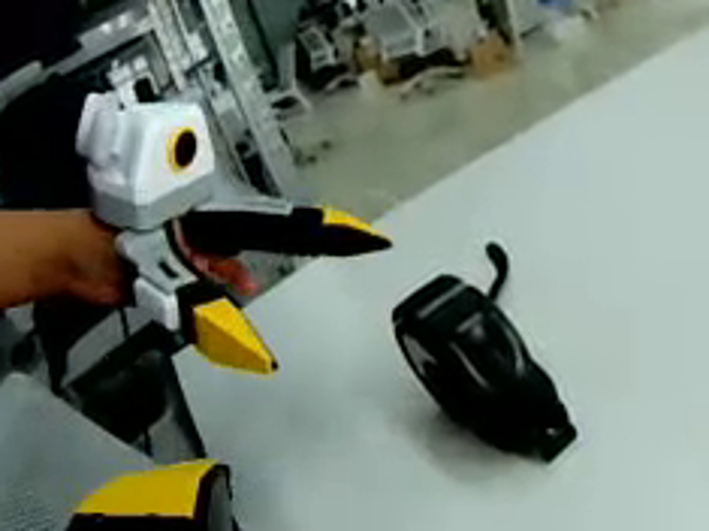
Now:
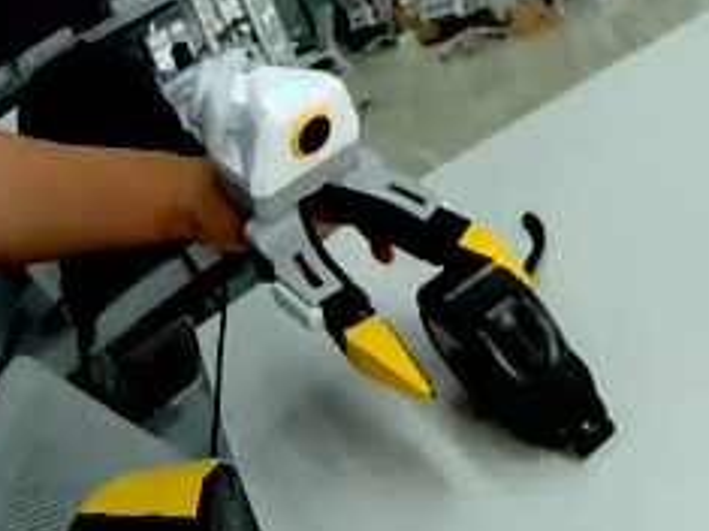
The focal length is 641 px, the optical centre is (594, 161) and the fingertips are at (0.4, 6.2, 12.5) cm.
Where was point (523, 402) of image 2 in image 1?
[492, 411]
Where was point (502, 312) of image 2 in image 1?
[472, 325]
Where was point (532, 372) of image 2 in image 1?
[500, 382]
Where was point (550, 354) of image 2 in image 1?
[517, 365]
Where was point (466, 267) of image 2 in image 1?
[437, 287]
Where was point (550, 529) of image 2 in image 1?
out of view
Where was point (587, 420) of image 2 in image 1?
[551, 426]
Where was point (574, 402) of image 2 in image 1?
[539, 410]
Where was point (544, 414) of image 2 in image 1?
[512, 421]
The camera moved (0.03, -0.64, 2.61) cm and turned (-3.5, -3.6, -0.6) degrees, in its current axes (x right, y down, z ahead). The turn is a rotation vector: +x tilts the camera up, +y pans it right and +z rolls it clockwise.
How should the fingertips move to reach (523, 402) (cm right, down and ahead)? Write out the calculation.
Match in image 1: (492, 411)
Lens distortion: too large to triangulate
Estimated depth ≈ 27.9 cm
Right of the camera ≈ -3.3 cm
Down from the camera ≈ 11.1 cm
Offset = (right, down, depth) - fingertips = (-3.3, 11.1, 27.9) - (0.4, 6.2, 12.5) = (-3.7, 4.9, 15.4) cm
Between the fingers? no
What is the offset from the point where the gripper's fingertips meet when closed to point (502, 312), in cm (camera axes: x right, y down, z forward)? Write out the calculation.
Match in image 1: (472, 325)
Lens distortion: too large to triangulate
Estimated depth ≈ 27.9 cm
Right of the camera ≈ -4.1 cm
Down from the camera ≈ 6.7 cm
Offset = (right, down, depth) - fingertips = (-4.1, 6.7, 27.9) - (0.4, 6.2, 12.5) = (-4.5, 0.5, 15.4) cm
Between the fingers? no
